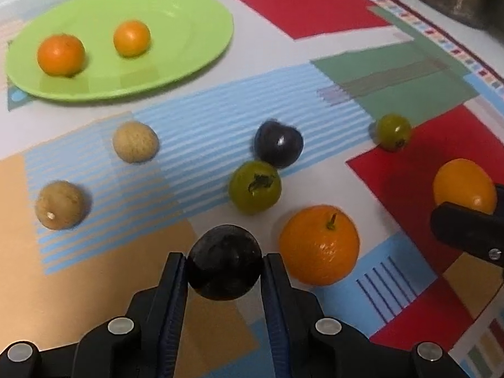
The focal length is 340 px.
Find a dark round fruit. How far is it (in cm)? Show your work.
Pixel: (226, 264)
Edges: (199, 294), (250, 233)
Apparent size = √((250 - 199)² + (294 - 233)²) = 80 px
Actual size ≈ 2.8 cm
Depth = focal length · actual size / apparent size = 340 · 2.8 / 80 = 11.9 cm
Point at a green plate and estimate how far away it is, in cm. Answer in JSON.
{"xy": [192, 27], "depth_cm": 30.6}
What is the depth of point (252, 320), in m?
0.153
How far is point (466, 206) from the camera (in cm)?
12.2
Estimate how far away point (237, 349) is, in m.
0.143
